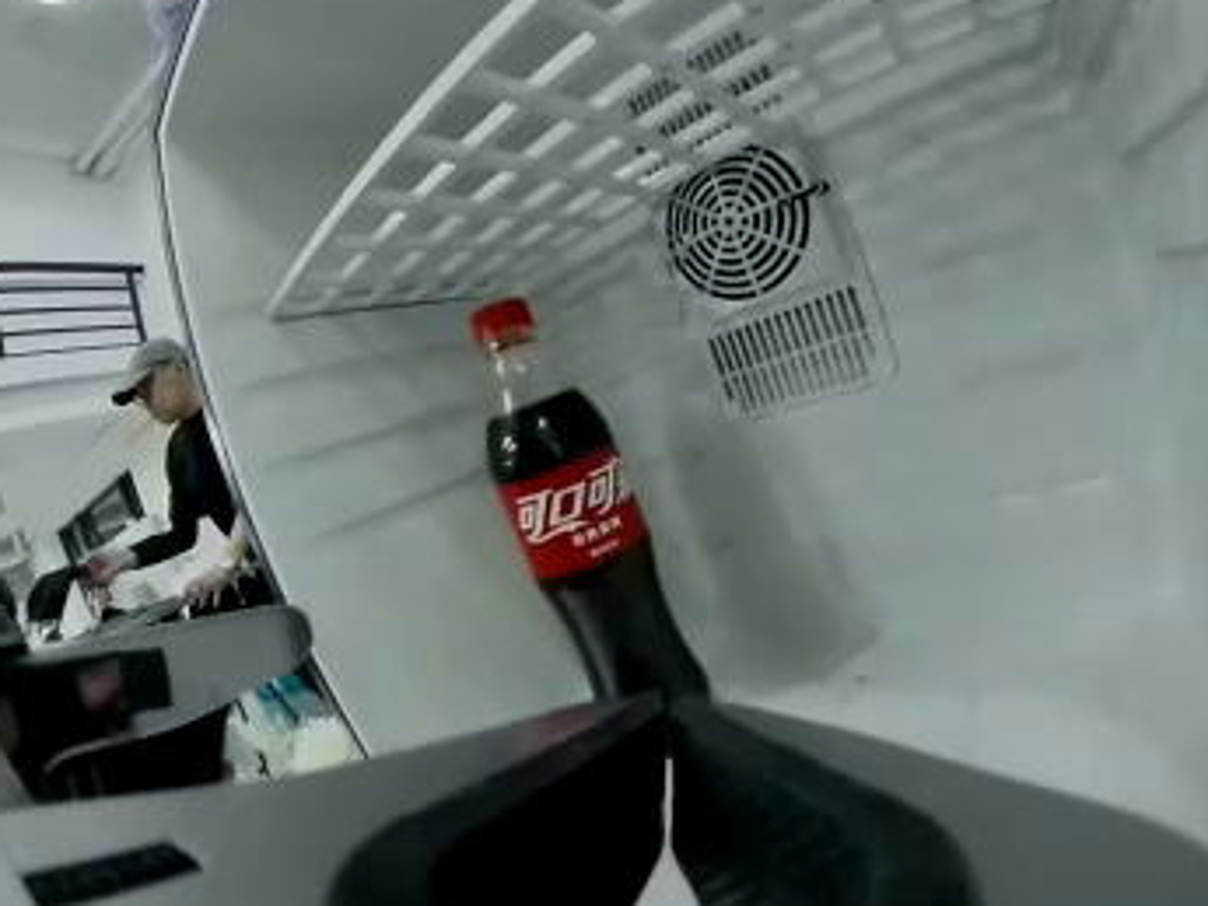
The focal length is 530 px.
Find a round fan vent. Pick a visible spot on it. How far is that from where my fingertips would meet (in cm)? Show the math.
Where the fingertips would meet: at (652, 696), depth ≈ 10.7 cm
Round fan vent: at (737, 222), depth ≈ 25.3 cm
Forward = object depth − fingertip depth = 25.3 − 10.7 = 14.6 cm
Right of the fingertips ≈ 3.3 cm
Down from the fingertips ≈ -16.8 cm
Total distance = √(forward² + right² + down²) = √(14.6² + 3.3² + (-16.8)²) = 22.5 cm
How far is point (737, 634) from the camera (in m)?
0.35
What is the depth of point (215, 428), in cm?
20.3
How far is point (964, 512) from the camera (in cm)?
25.3
